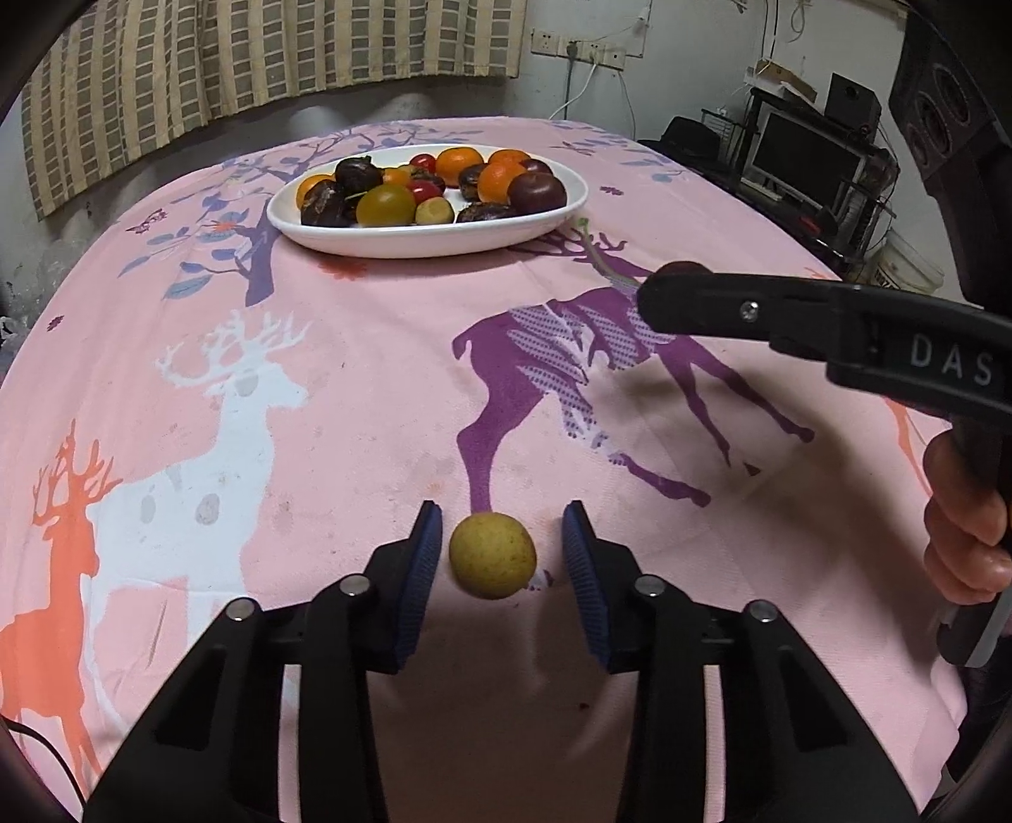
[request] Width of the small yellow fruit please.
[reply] 2.6 centimetres.
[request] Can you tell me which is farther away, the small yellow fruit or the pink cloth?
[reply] The pink cloth.
